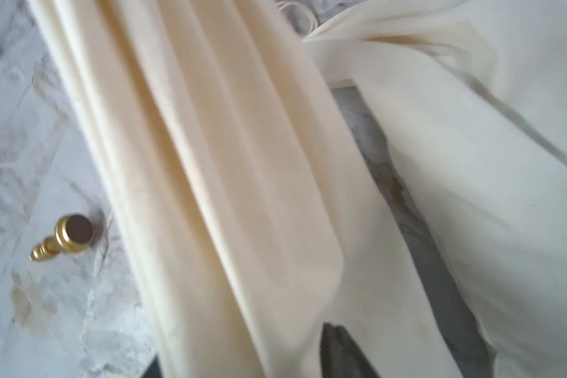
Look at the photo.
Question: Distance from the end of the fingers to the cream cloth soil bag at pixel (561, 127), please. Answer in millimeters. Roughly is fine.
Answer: 152 millimeters

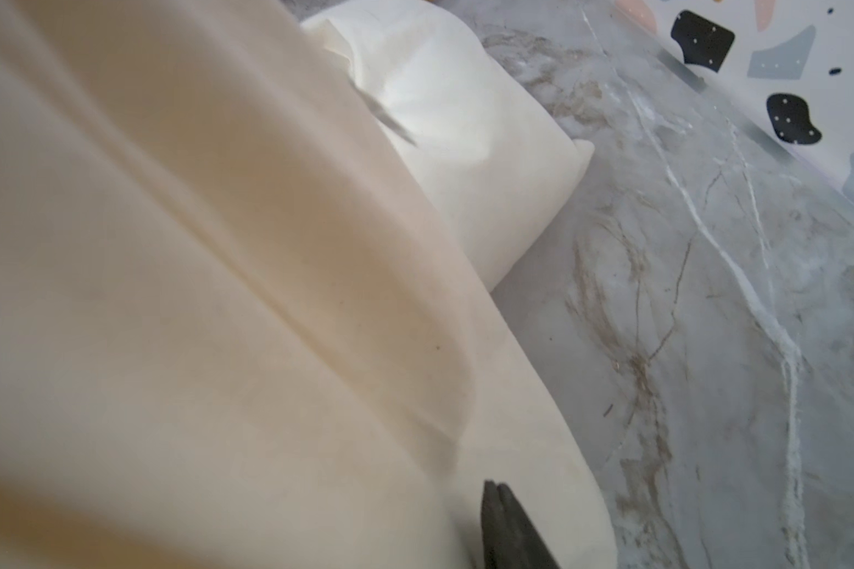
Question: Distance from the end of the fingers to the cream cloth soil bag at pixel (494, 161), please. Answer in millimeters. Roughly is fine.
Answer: 144 millimeters

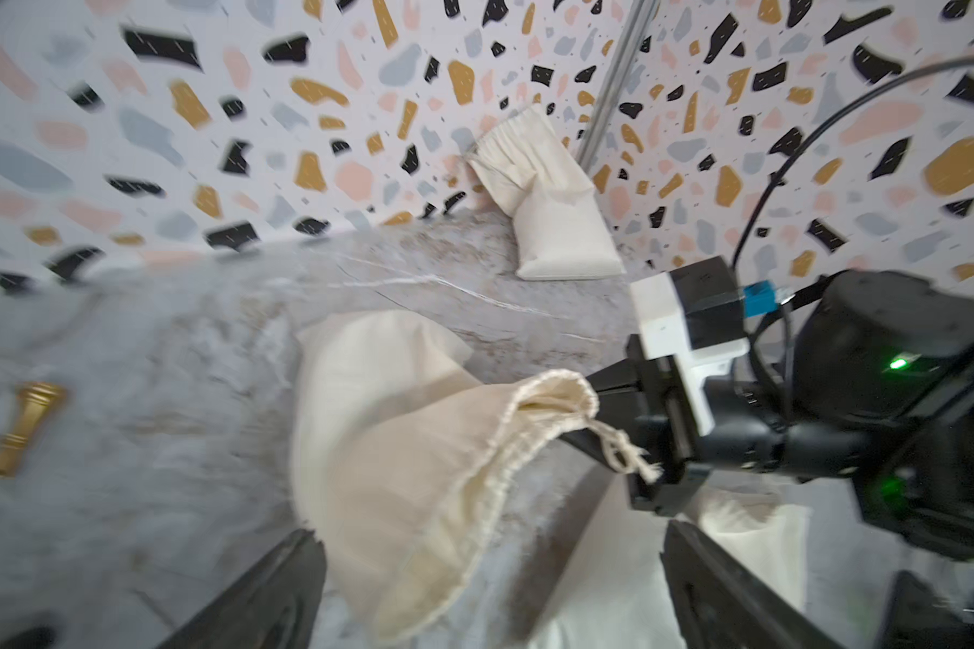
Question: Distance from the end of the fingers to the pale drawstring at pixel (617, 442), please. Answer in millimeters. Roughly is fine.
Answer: 135 millimeters

